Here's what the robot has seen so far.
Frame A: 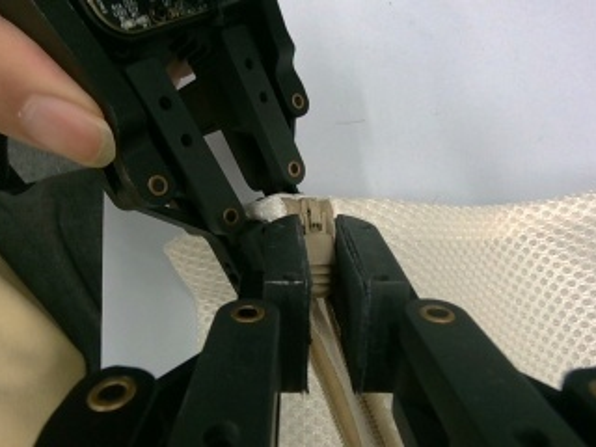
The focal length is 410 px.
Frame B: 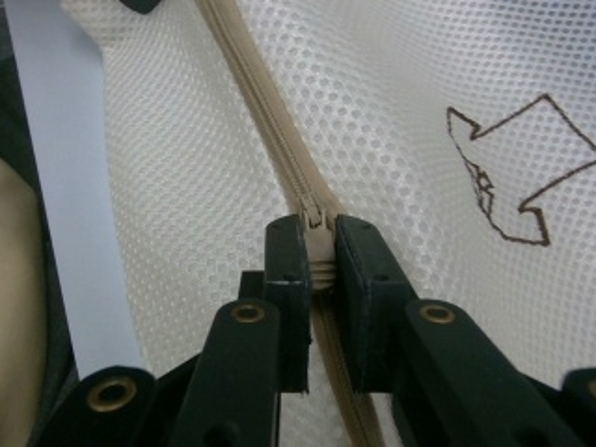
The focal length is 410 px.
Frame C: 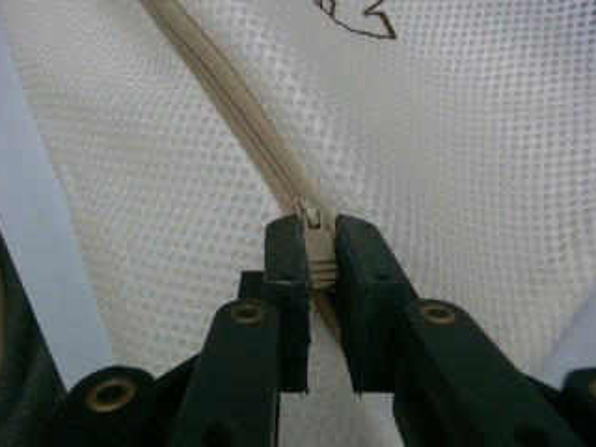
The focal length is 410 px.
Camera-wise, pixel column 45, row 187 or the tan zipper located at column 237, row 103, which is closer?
The closer one is the tan zipper located at column 237, row 103.
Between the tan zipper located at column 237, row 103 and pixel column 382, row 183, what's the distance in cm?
approx 4.9 centimetres
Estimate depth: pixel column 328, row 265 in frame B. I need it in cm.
9.4 centimetres from the camera.
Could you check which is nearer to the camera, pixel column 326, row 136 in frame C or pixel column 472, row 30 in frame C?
Pixel column 326, row 136 in frame C, by the look of it.
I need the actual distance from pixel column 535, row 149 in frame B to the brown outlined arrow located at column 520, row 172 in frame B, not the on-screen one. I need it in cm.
It's about 1.2 centimetres.
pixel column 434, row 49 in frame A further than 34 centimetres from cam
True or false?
False
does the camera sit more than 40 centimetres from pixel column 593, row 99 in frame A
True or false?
False
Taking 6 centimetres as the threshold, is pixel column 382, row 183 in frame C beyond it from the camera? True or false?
True
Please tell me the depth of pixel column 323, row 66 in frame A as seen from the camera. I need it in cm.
About 20.5 centimetres.
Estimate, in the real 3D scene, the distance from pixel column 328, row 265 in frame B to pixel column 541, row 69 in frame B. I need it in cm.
They're about 14.0 centimetres apart.
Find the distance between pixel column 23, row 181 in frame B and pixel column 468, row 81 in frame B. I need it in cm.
My estimate is 24.1 centimetres.
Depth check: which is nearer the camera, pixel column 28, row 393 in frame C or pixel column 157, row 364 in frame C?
Pixel column 157, row 364 in frame C, by the look of it.
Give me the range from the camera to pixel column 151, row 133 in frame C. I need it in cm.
Around 13.2 centimetres.
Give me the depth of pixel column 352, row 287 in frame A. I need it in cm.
It's 8.0 centimetres away.
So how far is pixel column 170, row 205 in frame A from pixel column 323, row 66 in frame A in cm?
It comes to 13.0 centimetres.
